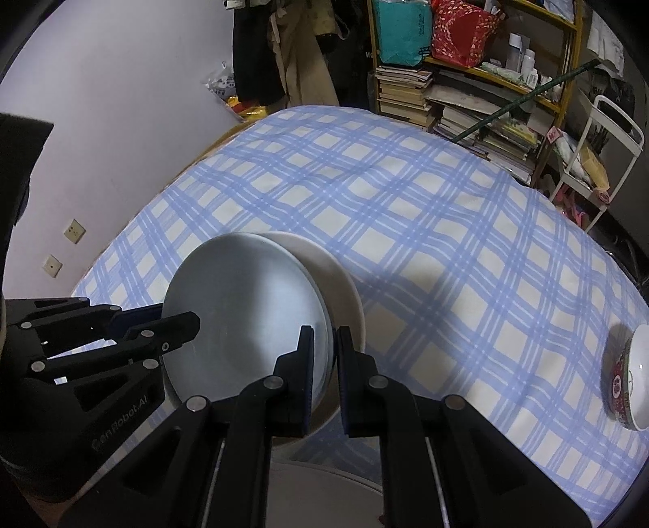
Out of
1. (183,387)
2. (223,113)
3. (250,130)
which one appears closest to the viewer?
(183,387)

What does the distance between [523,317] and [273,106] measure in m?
1.044

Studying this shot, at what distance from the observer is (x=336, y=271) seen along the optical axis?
0.138 m

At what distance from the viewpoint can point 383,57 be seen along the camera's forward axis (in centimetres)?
60.3

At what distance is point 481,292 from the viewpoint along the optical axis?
0.583ft

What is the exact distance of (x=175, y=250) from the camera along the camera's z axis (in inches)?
9.68

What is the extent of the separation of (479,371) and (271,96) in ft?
3.400

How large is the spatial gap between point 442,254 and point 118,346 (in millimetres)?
229

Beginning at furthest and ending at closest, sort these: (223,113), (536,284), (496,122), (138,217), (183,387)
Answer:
(223,113), (496,122), (138,217), (536,284), (183,387)

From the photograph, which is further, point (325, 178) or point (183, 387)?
point (325, 178)

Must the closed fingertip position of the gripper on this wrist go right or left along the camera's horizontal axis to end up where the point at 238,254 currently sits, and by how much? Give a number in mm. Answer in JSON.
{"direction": "left", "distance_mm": 52}

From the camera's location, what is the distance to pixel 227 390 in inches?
5.59

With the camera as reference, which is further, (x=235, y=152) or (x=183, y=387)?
(x=235, y=152)

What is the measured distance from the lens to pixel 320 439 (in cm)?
14.6

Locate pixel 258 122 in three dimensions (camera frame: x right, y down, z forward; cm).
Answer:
(-12.3, -27.6, 40.3)

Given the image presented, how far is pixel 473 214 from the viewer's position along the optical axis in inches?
8.46

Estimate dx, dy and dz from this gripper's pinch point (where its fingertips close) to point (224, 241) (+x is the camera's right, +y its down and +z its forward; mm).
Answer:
(-59, -53, 8)

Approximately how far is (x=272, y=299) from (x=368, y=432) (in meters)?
0.104

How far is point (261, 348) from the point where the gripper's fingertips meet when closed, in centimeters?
5.1

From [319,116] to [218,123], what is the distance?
0.857 meters

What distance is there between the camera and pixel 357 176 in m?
0.261

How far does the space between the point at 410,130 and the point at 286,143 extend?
7.05 inches

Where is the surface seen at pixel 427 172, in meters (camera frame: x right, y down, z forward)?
(0.118, -0.110, 0.253)

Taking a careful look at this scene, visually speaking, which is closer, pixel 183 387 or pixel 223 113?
pixel 183 387

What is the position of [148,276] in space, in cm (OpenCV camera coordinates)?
(-20.2, 0.8, 23.8)

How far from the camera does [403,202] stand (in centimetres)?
23.5

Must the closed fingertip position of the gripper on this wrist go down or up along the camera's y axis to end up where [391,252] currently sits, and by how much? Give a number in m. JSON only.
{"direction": "up", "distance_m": 0.050}
